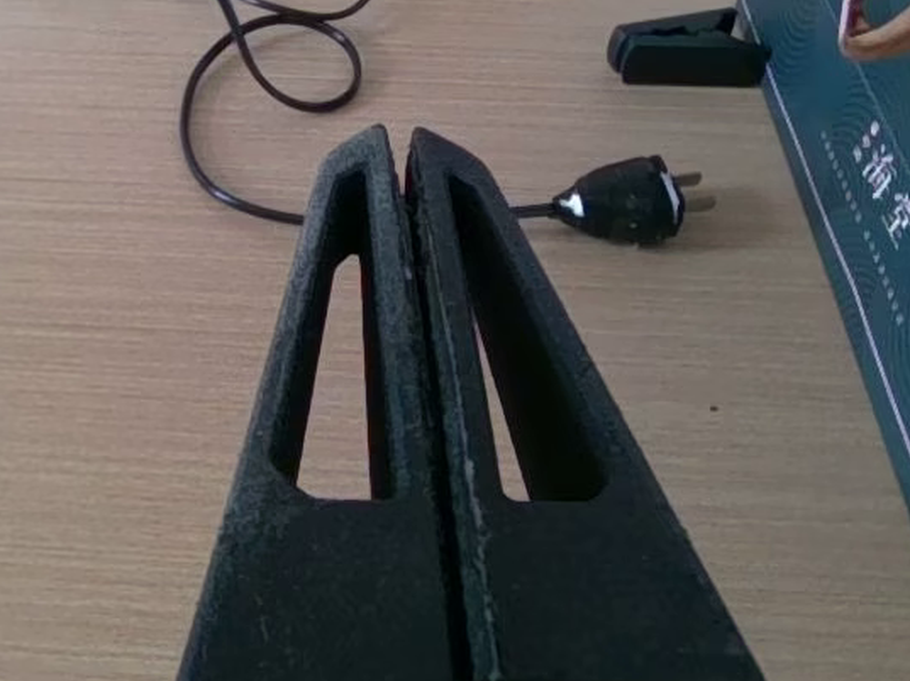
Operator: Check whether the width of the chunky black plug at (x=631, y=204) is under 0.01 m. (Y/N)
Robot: N.
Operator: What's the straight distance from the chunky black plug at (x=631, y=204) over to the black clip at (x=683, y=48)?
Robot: 0.10 m.
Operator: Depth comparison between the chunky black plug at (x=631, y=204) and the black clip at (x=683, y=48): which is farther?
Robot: The black clip.
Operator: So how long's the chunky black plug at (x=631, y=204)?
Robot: 0.05 m.
